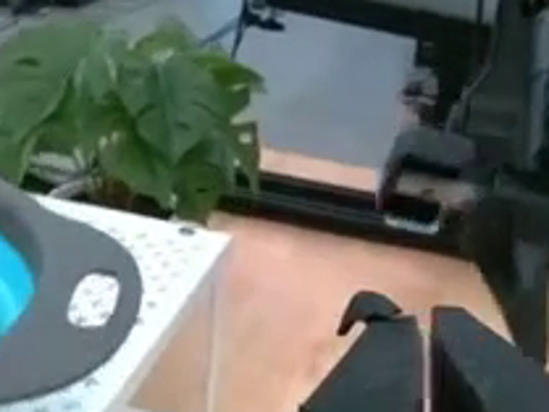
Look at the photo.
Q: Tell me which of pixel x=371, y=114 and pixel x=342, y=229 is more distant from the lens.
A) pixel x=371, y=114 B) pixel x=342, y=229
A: A
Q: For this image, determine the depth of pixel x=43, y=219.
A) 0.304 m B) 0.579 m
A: A
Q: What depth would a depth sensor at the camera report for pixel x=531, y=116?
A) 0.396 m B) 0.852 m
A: A
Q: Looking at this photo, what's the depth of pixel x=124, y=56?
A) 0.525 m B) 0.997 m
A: A
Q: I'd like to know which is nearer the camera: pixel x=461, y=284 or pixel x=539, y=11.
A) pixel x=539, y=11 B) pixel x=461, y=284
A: A
